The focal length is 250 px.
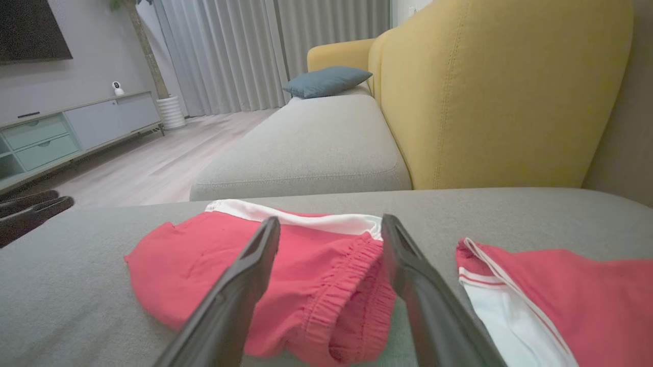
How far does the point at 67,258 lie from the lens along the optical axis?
326 millimetres

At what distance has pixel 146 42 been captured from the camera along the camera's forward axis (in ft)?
9.166

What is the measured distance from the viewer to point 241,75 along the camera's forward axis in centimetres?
347.6

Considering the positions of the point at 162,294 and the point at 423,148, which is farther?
the point at 423,148

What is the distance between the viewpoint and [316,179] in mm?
574

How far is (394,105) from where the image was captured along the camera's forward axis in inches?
34.01

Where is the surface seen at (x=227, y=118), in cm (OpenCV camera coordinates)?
(-134.5, -115.2, 337.2)

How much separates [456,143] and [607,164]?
0.270 metres

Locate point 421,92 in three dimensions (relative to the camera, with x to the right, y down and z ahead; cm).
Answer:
(18.9, -22.5, 50.2)

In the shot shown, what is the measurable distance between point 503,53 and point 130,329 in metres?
0.576

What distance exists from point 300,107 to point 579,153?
3.504ft

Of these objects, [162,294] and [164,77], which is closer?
[162,294]

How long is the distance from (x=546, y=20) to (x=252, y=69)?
3.703 m

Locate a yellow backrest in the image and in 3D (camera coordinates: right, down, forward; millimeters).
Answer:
(500, 92), at (277, -179, 394)

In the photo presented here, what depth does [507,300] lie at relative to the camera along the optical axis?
0.584 ft

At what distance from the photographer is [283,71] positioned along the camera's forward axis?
337.9 cm

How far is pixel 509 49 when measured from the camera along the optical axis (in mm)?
365

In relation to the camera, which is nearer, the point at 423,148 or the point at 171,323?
the point at 171,323

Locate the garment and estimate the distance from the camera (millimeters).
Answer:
(204, 264), 232 millimeters
